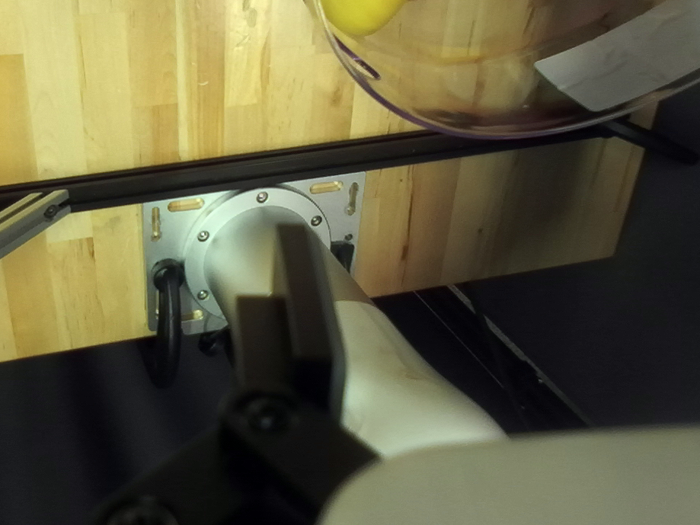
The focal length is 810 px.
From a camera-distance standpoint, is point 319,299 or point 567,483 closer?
point 567,483

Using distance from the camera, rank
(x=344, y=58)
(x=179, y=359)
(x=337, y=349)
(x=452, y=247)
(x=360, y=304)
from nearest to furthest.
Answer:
(x=337, y=349), (x=344, y=58), (x=360, y=304), (x=179, y=359), (x=452, y=247)

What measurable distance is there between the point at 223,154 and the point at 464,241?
250 mm

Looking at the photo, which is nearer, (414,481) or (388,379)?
(414,481)

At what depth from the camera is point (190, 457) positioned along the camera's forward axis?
100 millimetres

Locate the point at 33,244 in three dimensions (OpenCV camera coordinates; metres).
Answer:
(-0.239, -0.014, 0.584)

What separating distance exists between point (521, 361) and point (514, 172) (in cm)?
28.6

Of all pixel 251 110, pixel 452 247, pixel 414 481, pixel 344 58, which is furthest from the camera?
pixel 452 247

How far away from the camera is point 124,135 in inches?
22.66

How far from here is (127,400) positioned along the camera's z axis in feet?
2.989

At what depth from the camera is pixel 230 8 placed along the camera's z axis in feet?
1.856

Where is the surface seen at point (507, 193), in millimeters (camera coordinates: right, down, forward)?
(135, -60, 754)

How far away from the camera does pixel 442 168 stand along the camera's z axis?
2.329 feet

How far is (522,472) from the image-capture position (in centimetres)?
7.9

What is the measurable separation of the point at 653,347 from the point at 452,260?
21.1 cm

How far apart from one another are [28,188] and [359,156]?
261 mm

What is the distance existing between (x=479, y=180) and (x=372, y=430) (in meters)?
0.360

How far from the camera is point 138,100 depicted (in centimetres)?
56.7

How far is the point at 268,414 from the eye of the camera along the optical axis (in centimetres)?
10.2

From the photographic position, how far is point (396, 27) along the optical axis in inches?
24.39

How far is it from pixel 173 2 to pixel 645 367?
560 millimetres

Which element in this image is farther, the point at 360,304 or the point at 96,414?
the point at 96,414

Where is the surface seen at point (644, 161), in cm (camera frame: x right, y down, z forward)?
(26.4, -9.2, 80.4)
